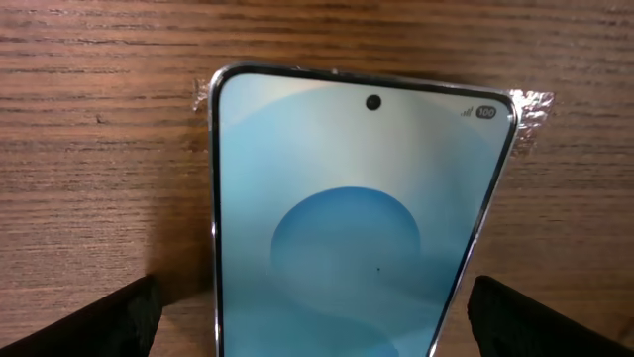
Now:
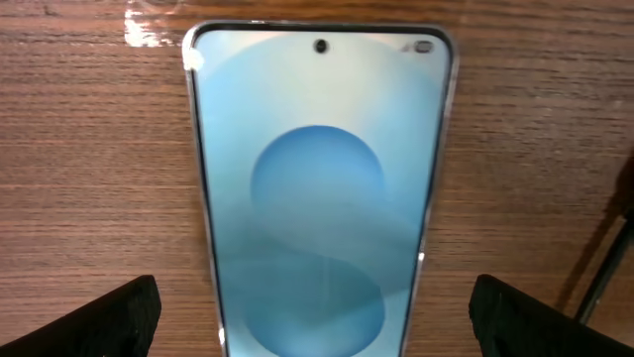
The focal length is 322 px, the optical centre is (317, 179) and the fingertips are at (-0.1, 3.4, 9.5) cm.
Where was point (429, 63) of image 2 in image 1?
[489, 130]
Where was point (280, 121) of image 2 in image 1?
[313, 180]
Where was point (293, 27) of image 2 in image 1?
[343, 78]
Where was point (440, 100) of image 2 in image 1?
[494, 171]
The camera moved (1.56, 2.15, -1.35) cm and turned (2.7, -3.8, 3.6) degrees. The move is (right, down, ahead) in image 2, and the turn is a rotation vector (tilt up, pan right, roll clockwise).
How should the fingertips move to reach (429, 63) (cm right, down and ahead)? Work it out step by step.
Same point in image 1: (489, 130)
Lens distortion: small
With the camera's turn undone = (489, 130) rotated by (-2.7, 3.8, -3.6) degrees = (513, 132)
Shift in x = 513 - 429 = 84 px
Pixels from centre = 513 - 317 = 196 px
Depth = (focal length × move right - pixels from centre × move ahead) / shift = (322 × 1.56 - 196 × (-1.35)) / 84 = (502.32 - (-264.6)) / 84 = 766.92 / 84 = 9.1 cm
Right of the camera = (x - centre x) × depth / focal length = (429 - 317) × 9.1 / 322 = 3.2 cm
Down from the camera = (y - centre y) × depth / focal length = (63 - 179) × 9.1 / 322 = -3.3 cm
Offset = (right, down, depth) - fingertips = (3.2, -3.3, 9.1) - (-0.1, 3.4, 9.5) = (3.3, -6.7, -0.4) cm
Is that point where the fingertips would close? no
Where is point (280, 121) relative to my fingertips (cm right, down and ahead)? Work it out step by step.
Same point in image 1: (313, 180)
Lens distortion: small
With the camera's turn undone = (313, 180) rotated by (-2.7, 3.8, -3.6) degrees = (335, 195)
Shift in y = 195 - 121 = 74 px
Pixels from centre = 195 - 179 = 16 px
Depth = (focal length × move down - pixels from centre × move ahead) / shift = (322 × 2.15 - 16 × (-1.35)) / 74 = (692.3 - (-21.6)) / 74 = 713.9 / 74 = 9.6 cm
Right of the camera = (x - centre x) × depth / focal length = (280 - 317) × 9.6 / 322 = -1.1 cm
Down from the camera = (y - centre y) × depth / focal length = (121 - 179) × 9.6 / 322 = -1.7 cm
Offset = (right, down, depth) - fingertips = (-1.1, -1.7, 9.6) - (-0.1, 3.4, 9.5) = (-1.0, -5.1, 0.1) cm
Is that point where the fingertips would close? no
